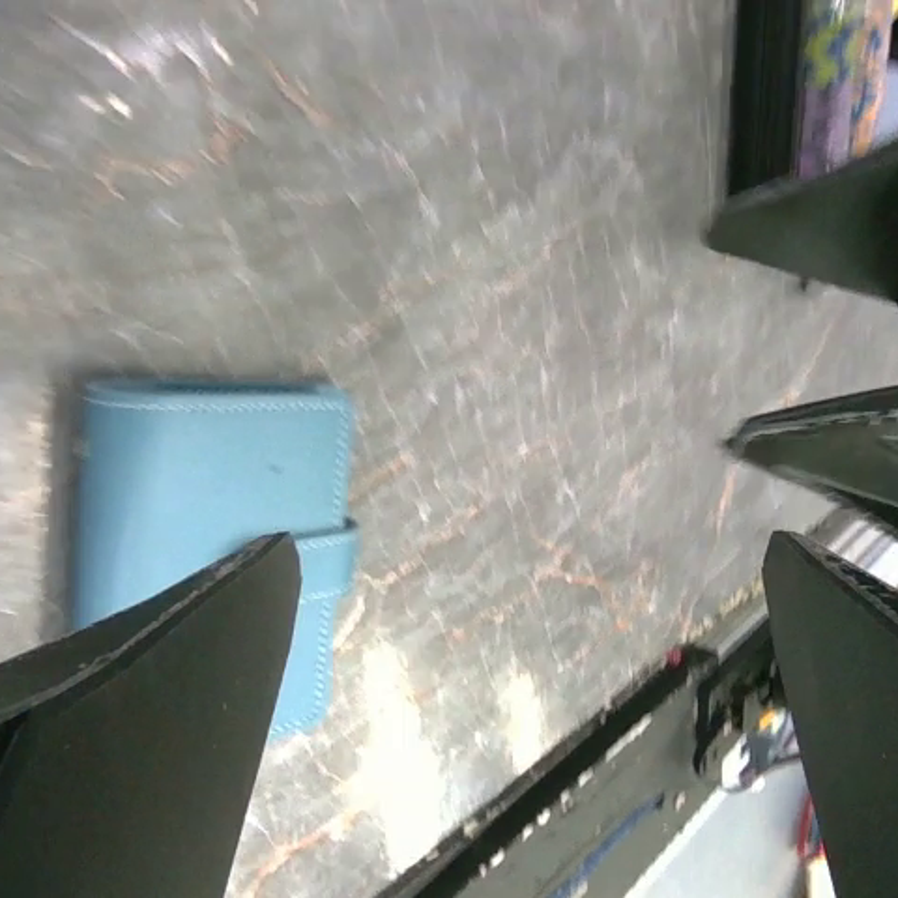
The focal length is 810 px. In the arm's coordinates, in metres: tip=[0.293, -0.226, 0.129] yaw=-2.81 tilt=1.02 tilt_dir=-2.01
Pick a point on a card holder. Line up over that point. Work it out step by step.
Card holder: pixel (216, 459)
Spot straight below the gripper: (242, 464)
Error right in the image ≈ -0.007 m
Error up in the image ≈ 0.002 m
Image right, in the arm's axes = (cos(yaw), sin(yaw)) = (cos(-2.81), sin(-2.81)) = (-0.946, -0.326)
Image up, in the arm's axes = (-sin(yaw), cos(yaw)) = (0.326, -0.946)
Move = error right × image right + error up × image up = -0.007 × (-0.946, -0.326) + 0.002 × (0.326, -0.946) = (0.007, 0.000) m
New position = tip + move = (0.293, -0.226) + (0.007, 0.000) = (0.300, -0.226) m
Length of the move = √(0.007² + 0.000²) = 0.007 m
Lined up already (within 0.02 m)? 0.007 < 0.02, so yes
